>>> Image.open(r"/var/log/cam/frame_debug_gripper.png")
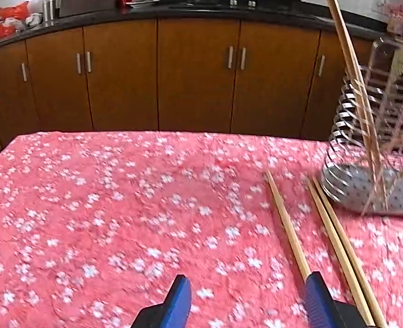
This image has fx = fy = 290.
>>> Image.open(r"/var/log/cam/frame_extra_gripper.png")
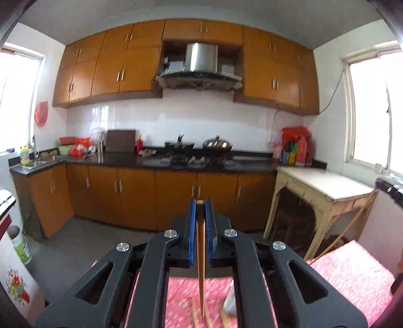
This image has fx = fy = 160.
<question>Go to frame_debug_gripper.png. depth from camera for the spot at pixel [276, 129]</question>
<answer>around 147.1 centimetres</answer>
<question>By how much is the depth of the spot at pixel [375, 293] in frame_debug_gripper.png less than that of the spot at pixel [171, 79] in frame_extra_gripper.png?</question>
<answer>120.2 centimetres</answer>
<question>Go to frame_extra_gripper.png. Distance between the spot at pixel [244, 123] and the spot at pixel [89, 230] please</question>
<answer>around 221.9 centimetres</answer>
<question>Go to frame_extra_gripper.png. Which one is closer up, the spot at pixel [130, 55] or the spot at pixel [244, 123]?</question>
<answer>the spot at pixel [130, 55]</answer>
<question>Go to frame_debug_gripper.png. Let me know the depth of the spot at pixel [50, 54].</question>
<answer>around 128.3 centimetres</answer>
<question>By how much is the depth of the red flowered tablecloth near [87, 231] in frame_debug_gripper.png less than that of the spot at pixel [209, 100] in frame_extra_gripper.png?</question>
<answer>155.0 centimetres</answer>
